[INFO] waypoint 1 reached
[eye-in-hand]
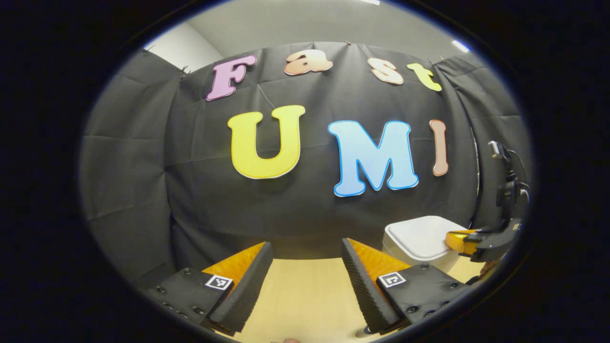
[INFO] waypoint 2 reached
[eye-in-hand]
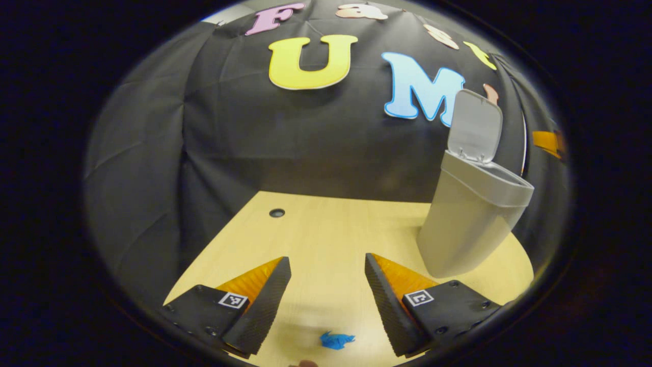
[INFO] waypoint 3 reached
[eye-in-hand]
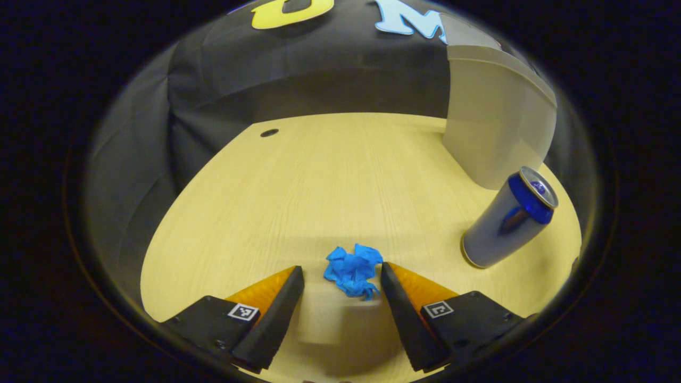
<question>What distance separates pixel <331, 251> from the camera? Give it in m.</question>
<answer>0.181 metres</answer>
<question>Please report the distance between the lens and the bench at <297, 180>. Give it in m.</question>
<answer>0.275 metres</answer>
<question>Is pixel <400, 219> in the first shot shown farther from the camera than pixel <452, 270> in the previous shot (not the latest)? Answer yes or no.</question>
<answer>yes</answer>
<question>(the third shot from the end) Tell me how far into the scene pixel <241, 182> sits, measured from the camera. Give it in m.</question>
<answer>0.645 metres</answer>
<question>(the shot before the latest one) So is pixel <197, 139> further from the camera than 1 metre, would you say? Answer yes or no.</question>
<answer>no</answer>
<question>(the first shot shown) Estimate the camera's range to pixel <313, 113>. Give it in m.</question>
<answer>0.640 metres</answer>
